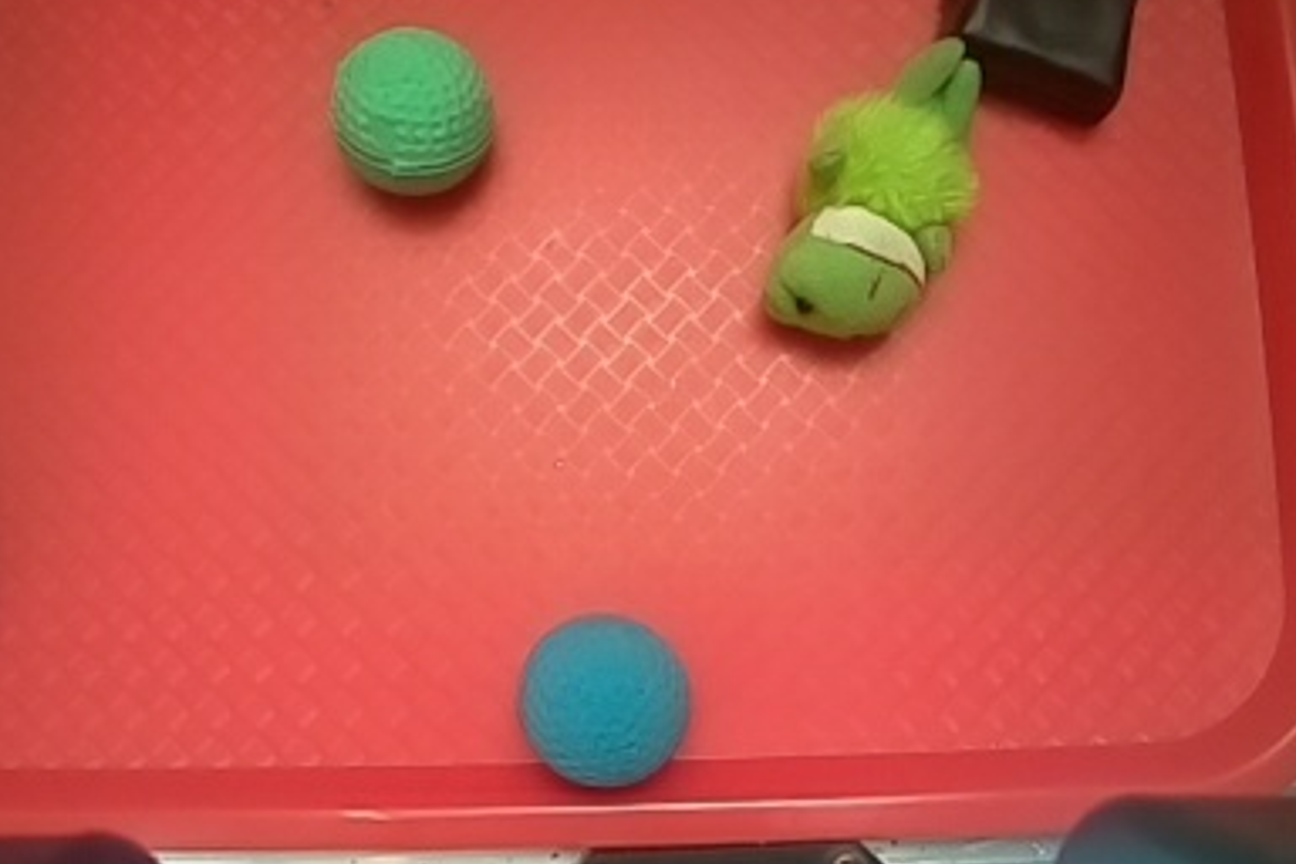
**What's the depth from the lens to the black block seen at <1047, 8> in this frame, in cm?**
Approximately 28.8 cm.

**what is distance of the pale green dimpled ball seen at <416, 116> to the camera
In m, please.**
Approximately 0.281 m.

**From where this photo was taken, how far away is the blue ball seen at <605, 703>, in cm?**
Approximately 26.1 cm.

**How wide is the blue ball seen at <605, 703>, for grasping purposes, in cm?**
Approximately 4.0 cm.

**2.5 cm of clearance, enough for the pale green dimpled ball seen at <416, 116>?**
No.

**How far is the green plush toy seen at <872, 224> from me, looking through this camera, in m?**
Approximately 0.268 m.

